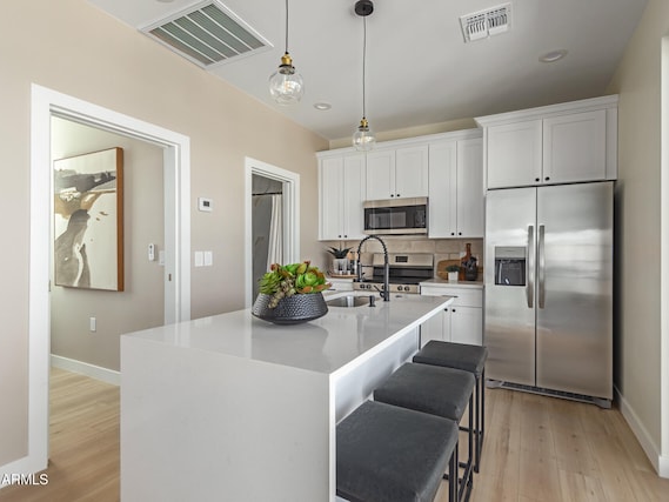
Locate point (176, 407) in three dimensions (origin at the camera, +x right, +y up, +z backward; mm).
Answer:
(-548, -544, -1268)

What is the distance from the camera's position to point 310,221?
4.51 m

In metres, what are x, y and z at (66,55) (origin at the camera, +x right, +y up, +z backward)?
(-1.54, 1.12, -2.11)

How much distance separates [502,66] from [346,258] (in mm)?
2651

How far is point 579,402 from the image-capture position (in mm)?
2911

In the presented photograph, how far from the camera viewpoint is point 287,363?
41.2 inches

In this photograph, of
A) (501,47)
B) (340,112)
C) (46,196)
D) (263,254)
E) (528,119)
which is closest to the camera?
(46,196)

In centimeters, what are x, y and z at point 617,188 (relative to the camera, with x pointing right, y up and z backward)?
(227, 50, -286)

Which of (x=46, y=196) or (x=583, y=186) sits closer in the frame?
(x=46, y=196)

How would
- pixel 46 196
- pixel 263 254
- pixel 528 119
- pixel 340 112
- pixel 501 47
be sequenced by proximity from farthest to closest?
pixel 263 254
pixel 340 112
pixel 528 119
pixel 501 47
pixel 46 196

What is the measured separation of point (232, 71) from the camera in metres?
2.99

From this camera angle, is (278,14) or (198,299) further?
(198,299)

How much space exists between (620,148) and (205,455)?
3.46 m

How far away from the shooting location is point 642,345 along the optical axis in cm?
226

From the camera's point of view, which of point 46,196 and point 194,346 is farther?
point 46,196

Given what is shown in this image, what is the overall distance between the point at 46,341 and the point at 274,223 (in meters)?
2.76

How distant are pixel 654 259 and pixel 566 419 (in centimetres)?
133

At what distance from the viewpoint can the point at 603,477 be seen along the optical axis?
1923 mm

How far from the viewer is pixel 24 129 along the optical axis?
193 cm

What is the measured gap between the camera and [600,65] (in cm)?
284

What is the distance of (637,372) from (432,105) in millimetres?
2816

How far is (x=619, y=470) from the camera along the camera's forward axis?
1987mm

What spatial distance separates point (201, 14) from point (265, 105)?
1444 mm
